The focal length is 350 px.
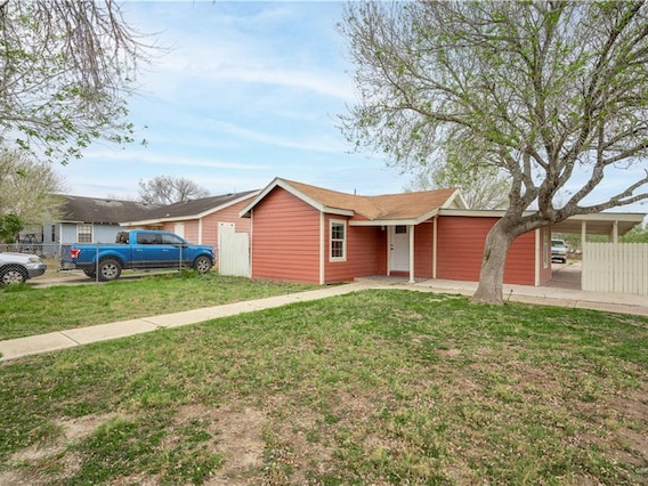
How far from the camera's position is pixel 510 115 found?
7.13m

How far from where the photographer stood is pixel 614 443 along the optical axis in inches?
104

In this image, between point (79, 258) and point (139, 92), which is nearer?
point (139, 92)

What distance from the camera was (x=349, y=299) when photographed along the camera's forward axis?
851 centimetres

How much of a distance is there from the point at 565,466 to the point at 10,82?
7972 millimetres

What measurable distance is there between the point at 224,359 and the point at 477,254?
10352mm

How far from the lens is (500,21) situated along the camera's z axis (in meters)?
6.39

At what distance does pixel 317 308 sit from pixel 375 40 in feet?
20.5

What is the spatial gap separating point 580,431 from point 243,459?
8.79 feet

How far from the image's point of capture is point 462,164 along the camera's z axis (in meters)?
7.87

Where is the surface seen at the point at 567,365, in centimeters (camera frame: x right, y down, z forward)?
(300, 151, 420)

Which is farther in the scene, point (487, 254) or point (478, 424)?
point (487, 254)

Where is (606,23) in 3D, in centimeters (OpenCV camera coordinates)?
(493, -383, 594)

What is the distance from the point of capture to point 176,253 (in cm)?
1457

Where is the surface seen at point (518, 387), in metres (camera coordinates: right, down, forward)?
(2.04, 1.51, 3.59)

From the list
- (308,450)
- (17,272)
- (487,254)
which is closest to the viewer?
(308,450)

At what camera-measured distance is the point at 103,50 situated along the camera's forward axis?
3797 millimetres

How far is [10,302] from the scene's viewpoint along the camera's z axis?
841 cm

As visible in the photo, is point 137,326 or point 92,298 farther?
point 92,298

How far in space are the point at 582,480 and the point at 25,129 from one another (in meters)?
8.45

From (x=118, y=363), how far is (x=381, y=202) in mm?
13580

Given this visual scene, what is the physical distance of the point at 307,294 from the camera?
32.1ft

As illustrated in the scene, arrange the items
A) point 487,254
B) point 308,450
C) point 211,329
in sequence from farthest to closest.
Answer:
point 487,254, point 211,329, point 308,450
